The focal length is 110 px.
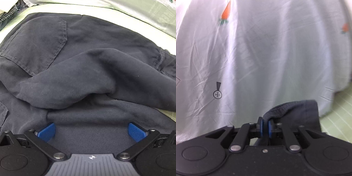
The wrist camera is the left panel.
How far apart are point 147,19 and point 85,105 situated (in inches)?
14.13

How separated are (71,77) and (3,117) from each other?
0.145 metres

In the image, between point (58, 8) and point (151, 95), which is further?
point (58, 8)

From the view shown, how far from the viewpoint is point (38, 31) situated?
194mm

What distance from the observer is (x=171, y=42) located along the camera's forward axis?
0.251 meters

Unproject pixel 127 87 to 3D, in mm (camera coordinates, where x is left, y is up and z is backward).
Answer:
(-55, 1, -145)

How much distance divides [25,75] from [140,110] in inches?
7.51

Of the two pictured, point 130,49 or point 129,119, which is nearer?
point 129,119

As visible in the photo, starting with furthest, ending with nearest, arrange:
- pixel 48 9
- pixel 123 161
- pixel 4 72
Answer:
pixel 48 9
pixel 4 72
pixel 123 161

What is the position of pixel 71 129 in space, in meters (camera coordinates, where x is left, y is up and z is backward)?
(0.022, -0.053, -0.133)

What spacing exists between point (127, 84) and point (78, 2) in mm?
412

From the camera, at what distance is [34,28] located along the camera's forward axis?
191mm

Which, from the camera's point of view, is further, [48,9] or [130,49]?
[48,9]

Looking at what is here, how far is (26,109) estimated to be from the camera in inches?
6.02

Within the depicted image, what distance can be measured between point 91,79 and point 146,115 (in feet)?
0.300

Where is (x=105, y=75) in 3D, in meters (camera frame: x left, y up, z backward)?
(-0.023, 0.017, -0.142)

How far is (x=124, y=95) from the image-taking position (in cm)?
14.8

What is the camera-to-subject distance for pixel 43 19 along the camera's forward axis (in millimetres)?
200

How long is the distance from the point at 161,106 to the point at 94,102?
0.103m

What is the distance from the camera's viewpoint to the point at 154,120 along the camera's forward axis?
0.426 feet

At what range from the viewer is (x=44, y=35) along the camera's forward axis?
196 mm

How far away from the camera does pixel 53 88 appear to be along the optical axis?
136mm

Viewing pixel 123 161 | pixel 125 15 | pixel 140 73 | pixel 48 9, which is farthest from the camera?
pixel 48 9
